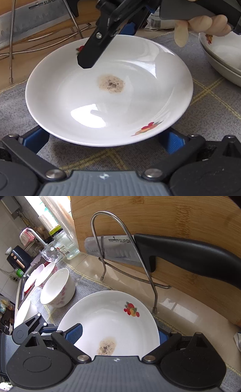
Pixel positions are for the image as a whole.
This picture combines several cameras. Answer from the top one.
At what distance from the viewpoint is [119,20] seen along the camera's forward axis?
12.4cm

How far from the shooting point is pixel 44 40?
319mm

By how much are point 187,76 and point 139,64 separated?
2.80 inches

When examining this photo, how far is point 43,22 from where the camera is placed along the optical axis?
213 millimetres

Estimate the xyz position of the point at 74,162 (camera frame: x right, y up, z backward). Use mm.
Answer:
(-39, -58, -137)

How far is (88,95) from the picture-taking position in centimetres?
18.1

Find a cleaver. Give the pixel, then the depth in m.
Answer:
(20, 25), 0.195 m

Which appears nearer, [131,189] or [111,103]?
[131,189]

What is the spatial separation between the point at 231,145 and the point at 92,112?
0.127 m

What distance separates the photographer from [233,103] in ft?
0.604

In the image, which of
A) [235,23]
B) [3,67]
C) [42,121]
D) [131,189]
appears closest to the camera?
[131,189]

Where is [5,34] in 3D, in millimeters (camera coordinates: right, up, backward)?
(-165, 90, -189)

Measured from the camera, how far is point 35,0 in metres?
0.196

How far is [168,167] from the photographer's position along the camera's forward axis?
0.220 feet

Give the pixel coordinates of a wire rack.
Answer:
[38, 0]

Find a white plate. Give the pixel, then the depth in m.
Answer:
[109, 95], 0.183 m

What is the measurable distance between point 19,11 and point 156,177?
10.00 inches

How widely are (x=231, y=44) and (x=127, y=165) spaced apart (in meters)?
0.306

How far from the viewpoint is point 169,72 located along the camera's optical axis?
0.187 m

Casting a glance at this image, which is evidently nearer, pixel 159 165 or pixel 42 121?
pixel 159 165
